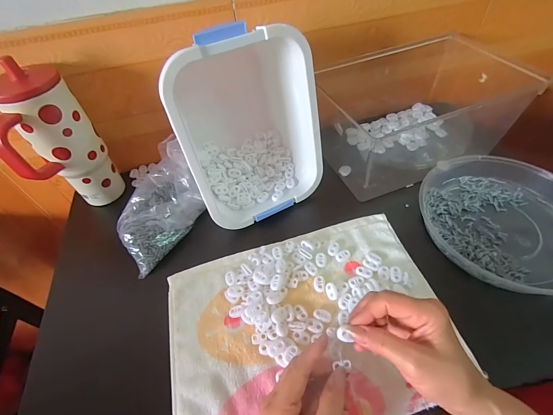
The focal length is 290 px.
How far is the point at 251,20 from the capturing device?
0.442 meters

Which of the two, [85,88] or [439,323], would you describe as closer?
[439,323]

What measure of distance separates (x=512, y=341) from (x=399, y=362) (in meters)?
0.607

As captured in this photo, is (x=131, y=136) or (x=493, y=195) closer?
(x=493, y=195)

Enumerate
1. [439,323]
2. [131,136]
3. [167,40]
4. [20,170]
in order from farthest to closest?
[131,136] → [167,40] → [20,170] → [439,323]

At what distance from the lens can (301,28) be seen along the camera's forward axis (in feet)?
1.563

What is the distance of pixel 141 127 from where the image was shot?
0.566m

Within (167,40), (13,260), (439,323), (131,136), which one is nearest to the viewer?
(439,323)

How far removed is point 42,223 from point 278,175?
0.519 m

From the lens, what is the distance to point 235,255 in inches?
16.86

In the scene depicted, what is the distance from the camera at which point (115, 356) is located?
41.6cm

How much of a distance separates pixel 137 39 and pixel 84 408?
0.502 meters

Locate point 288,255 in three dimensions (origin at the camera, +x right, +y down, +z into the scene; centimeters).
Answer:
(1.7, 6.8, 41.6)

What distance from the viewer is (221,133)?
0.498m

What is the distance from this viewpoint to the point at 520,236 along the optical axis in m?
0.419

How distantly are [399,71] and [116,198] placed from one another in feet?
1.963

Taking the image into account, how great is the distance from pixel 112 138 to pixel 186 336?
0.383 meters

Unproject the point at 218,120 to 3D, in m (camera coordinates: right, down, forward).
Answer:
(-0.097, -0.146, 0.488)

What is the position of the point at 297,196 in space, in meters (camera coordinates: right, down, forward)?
(0.035, -0.018, 0.480)

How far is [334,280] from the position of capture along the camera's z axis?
1.296 feet

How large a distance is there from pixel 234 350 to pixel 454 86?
26.12 inches

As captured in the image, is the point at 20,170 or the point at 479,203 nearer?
the point at 20,170

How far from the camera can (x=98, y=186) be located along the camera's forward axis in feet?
1.611
